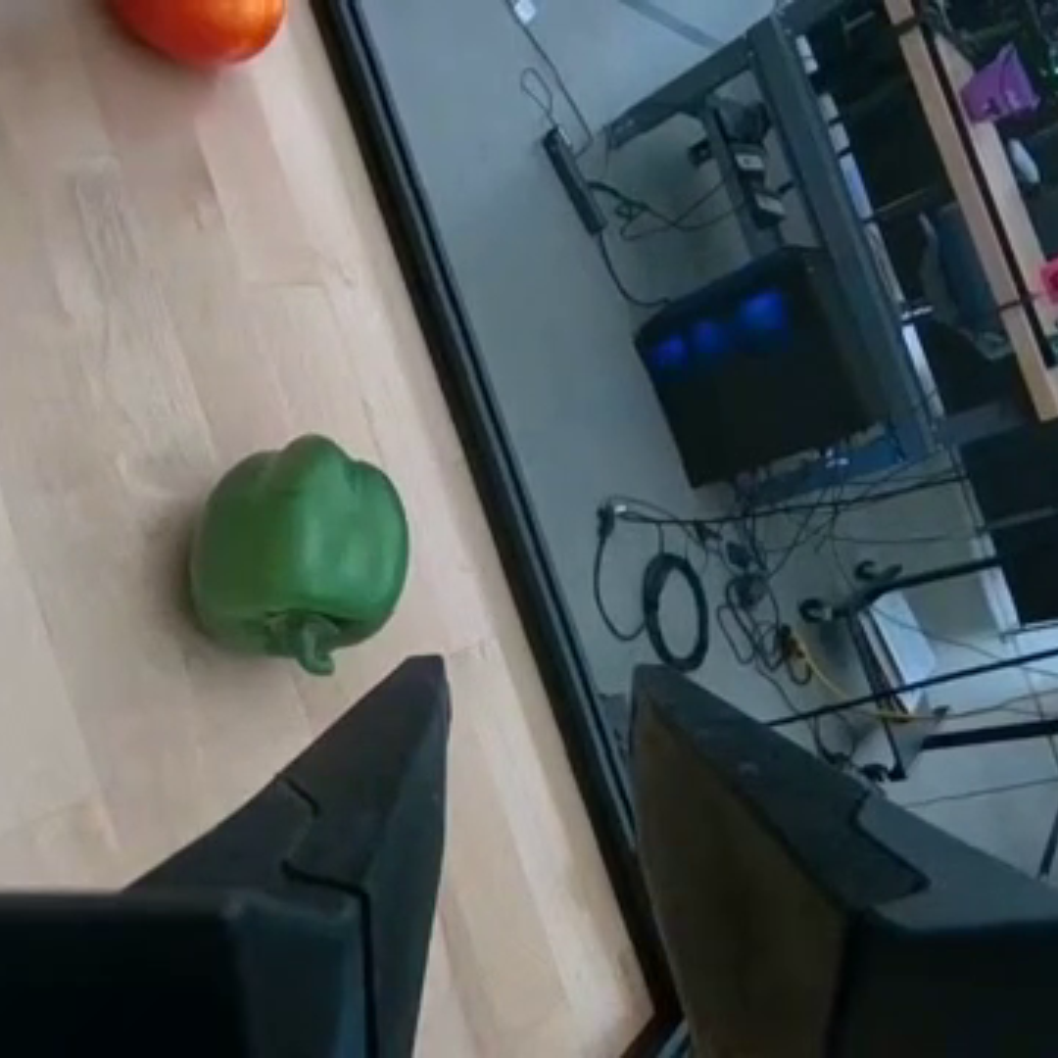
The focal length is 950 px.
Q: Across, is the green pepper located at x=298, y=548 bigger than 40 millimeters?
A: Yes
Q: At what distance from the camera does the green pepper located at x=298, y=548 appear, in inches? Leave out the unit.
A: 13.2
